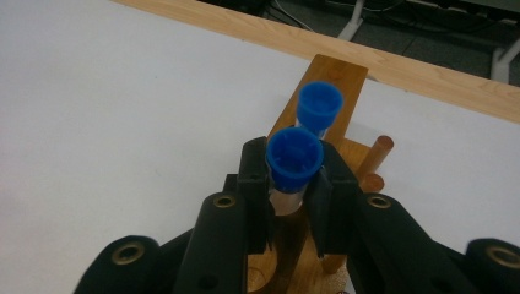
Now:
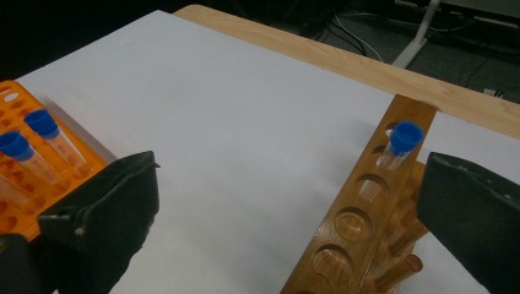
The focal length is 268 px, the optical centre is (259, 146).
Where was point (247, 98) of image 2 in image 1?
[146, 81]
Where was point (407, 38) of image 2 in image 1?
[345, 19]
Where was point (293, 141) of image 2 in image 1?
[204, 130]
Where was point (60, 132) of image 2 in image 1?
out of view
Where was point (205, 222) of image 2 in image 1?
[72, 258]
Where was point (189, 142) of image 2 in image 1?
[61, 144]
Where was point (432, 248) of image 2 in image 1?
hidden
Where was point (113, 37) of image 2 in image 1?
out of view
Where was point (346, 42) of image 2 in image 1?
[286, 24]
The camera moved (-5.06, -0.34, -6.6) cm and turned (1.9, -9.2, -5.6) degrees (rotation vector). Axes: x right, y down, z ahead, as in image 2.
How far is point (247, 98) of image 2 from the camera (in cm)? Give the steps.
Match in image 1: (146, 81)
Lens distortion: small
With the camera's turn undone = (146, 81) rotated by (-1.9, 9.2, 5.6) degrees = (200, 85)
Disparity in x = 200 - 247 = -47 px
Pixels from centre = 200 - 259 = -59 px
Depth = (focal length · move right - pixels from centre · move ahead) / disparity = (268 · (-5.06) - (-59) · (-6.6)) / (-47) = (-1356.08 - 389.4) / (-47) = -1745.48 / (-47) = 37.1 cm
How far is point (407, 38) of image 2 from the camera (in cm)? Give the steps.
Match in image 1: (345, 19)
Lens distortion: small
With the camera's turn undone = (345, 19) rotated by (-1.9, 9.2, 5.6) degrees = (406, 33)
Disparity in y = 33 - 38 = -5 px, too small to triangulate
Depth ≈ 159.8 cm
